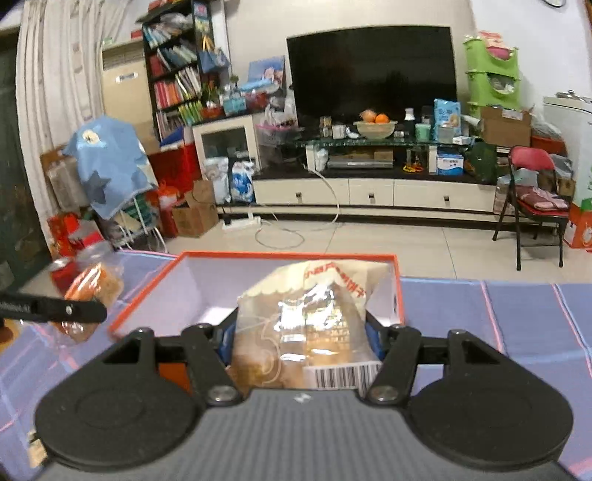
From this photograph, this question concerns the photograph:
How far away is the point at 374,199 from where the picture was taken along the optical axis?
1.43m

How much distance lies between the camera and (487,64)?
1.11 meters

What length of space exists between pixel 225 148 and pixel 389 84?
1114 millimetres

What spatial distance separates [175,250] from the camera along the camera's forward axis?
1.50 metres

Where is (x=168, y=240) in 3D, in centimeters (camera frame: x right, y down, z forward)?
(-88.7, -3.5, 162.8)

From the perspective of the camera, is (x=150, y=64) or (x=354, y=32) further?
(x=150, y=64)

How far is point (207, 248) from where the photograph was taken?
4.866ft

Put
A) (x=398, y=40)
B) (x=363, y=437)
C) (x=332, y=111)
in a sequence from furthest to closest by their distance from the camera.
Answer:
1. (x=332, y=111)
2. (x=398, y=40)
3. (x=363, y=437)

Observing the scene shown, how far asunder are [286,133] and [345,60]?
593 mm

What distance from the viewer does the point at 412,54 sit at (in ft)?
3.97

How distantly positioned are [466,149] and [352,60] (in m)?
0.83

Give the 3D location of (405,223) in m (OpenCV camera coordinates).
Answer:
(0.554, -0.123, 1.465)

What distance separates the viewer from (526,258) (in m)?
1.03

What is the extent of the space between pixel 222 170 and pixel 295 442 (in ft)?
5.91

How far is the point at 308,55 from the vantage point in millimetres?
1416

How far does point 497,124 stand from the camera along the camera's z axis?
3.658ft

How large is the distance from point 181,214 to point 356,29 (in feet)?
5.05

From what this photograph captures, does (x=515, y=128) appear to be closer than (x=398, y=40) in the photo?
Yes

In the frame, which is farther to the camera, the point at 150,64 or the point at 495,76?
the point at 150,64

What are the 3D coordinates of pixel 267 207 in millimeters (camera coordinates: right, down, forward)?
(-229, -228, 1636)

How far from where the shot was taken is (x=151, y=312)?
28.6 centimetres

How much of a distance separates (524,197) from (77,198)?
2.46 m

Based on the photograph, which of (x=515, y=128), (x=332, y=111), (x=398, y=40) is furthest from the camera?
(x=332, y=111)
